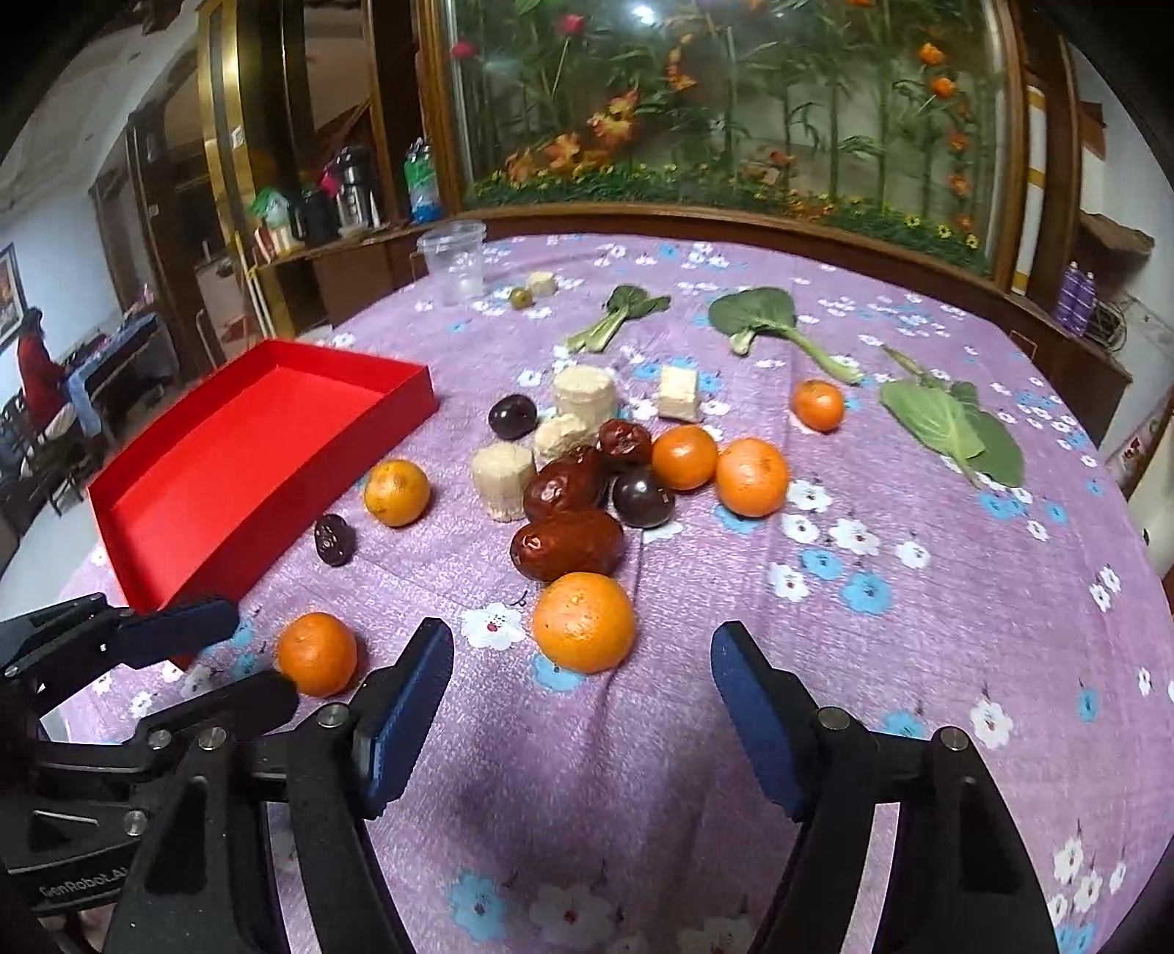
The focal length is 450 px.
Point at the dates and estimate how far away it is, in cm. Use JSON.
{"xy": [569, 543], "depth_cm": 16.2}
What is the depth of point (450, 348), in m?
0.362
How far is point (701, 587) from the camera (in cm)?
18.1
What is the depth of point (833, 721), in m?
0.070
